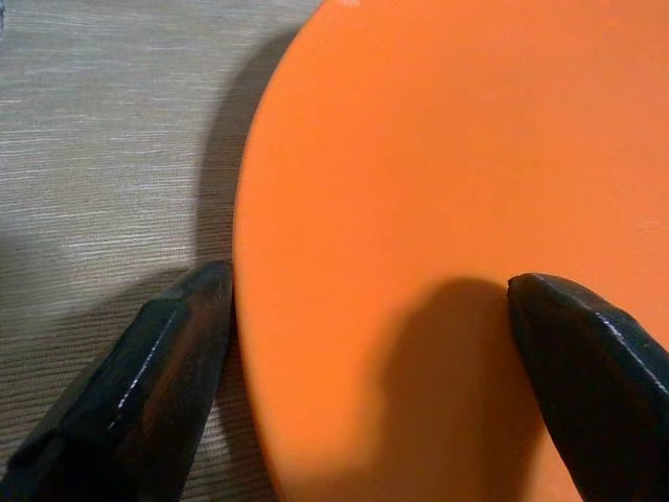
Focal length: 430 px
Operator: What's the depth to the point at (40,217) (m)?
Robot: ~0.115 m.
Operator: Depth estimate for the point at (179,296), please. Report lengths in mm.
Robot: ~78 mm.
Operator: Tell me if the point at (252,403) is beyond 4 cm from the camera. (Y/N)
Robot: Y.
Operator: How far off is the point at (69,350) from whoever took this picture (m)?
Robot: ~0.094 m.
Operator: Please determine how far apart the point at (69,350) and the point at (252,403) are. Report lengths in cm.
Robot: ~4.6 cm.
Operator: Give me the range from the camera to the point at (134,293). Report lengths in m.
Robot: ~0.104 m.
